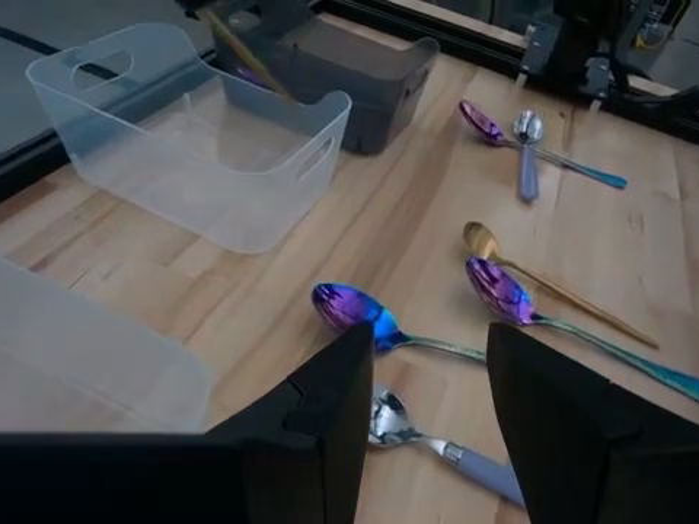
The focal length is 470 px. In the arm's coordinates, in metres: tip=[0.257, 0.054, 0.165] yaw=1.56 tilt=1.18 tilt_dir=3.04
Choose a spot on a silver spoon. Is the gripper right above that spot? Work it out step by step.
Silver spoon: at (393, 431)
Spot straight below the gripper: below the picture
Gap right in the picture: about 0.022 m
Gap up in the picture: about 0.066 m
Picture right, in the arm's axes = (cos(yaw), sin(yaw)) = (cos(1.56), sin(1.56)) = (0.011, 1.000)
Picture up, in the arm's axes = (-sin(yaw), cos(yaw)) = (-1.000, 0.011)
Move = gap right * picture right + gap up * picture up = 0.022 * (0.011, 1.000) + 0.066 * (-1.000, 0.011) = (-0.066, 0.023) m
New position = tip + move = (0.257, 0.054) + (-0.066, 0.023) = (0.191, 0.077) m
Length of the move = sqrt((-0.066)^2 + 0.023^2) = 0.070 m
Lined up (within 0.02 m)? 0.070 >= 0.02, so no
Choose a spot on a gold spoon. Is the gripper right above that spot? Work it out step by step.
Gold spoon: at (481, 240)
Spot straight below the gripper: below the picture
Gap right in the picture: about 0.091 m
Gap up in the picture: about 0.229 m
Picture right, in the arm's axes = (cos(yaw), sin(yaw)) = (cos(1.56), sin(1.56)) = (0.011, 1.000)
Picture up, in the arm's axes = (-sin(yaw), cos(yaw)) = (-1.000, 0.011)
Move = gap right * picture right + gap up * picture up = 0.091 * (0.011, 1.000) + 0.229 * (-1.000, 0.011) = (-0.228, 0.094) m
New position = tip + move = (0.257, 0.054) + (-0.228, 0.094) = (0.029, 0.148) m
Length of the move = sqrt((-0.228)^2 + 0.094^2) = 0.247 m
Lined up (within 0.02 m)? 0.247 >= 0.02, so no
